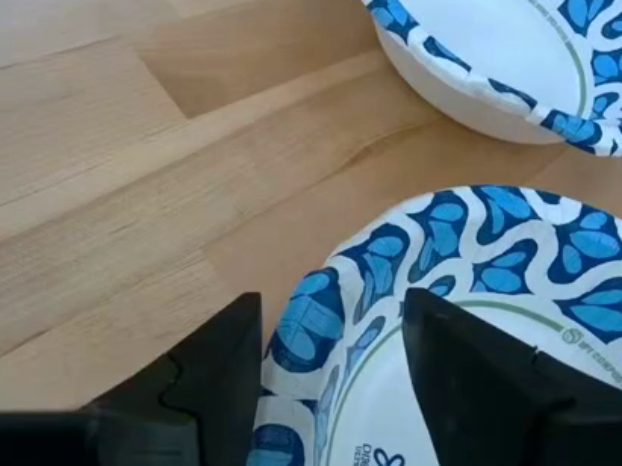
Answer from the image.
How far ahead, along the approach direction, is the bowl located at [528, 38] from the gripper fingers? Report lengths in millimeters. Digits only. 190
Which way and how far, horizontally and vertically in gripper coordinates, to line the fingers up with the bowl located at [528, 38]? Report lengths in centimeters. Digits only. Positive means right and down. 12.4, -6.3
